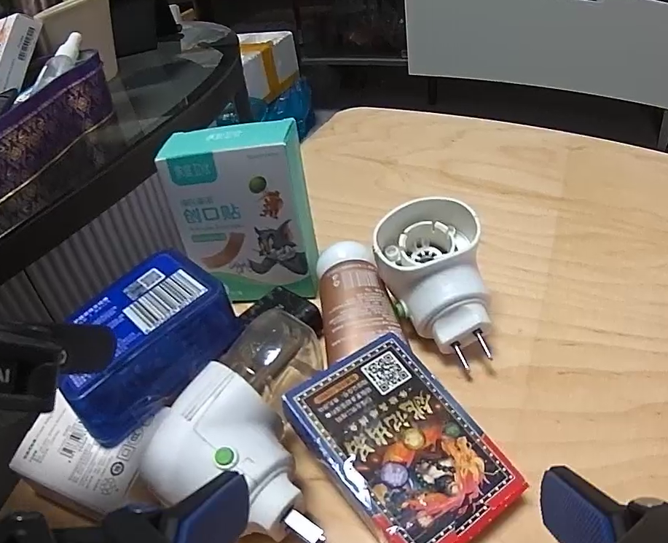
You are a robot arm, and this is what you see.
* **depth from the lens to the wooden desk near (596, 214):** 34.7 cm
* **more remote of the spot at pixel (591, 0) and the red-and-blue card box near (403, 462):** The spot at pixel (591, 0)
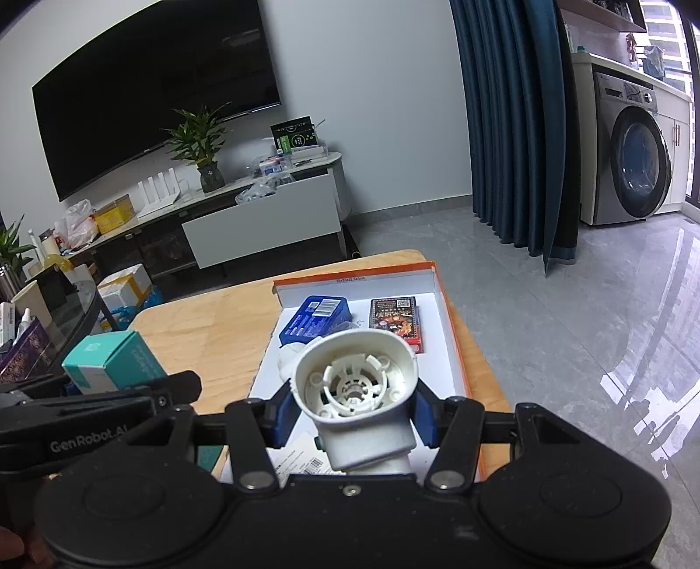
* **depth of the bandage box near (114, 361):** 12.5 cm
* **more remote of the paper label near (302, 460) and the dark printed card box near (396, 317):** The dark printed card box
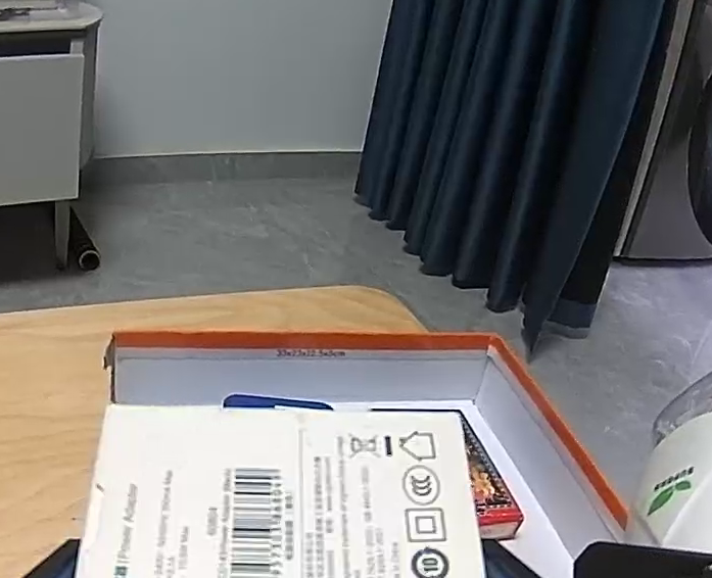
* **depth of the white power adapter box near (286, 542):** 13.0 cm
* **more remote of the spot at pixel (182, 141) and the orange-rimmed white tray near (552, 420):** The spot at pixel (182, 141)
